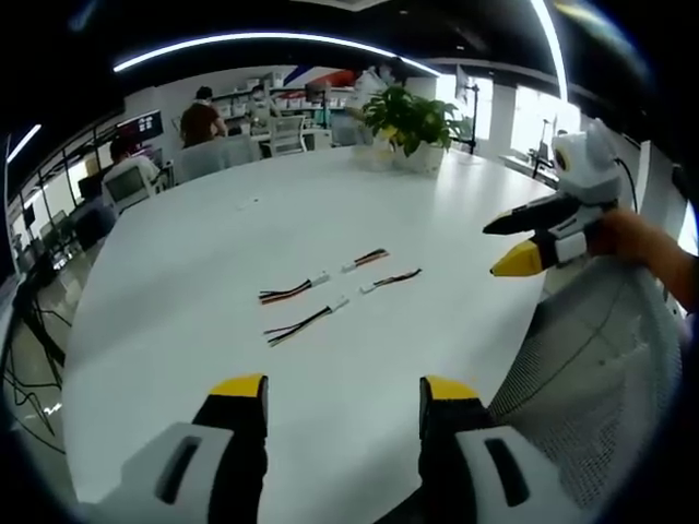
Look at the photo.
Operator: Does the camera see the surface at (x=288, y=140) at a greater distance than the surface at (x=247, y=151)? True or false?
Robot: True
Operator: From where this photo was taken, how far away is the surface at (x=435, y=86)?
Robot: Maybe 4.161 metres.
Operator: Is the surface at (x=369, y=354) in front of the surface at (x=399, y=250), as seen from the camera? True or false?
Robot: True
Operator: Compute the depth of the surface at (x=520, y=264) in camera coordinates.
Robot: Maybe 0.167 metres.
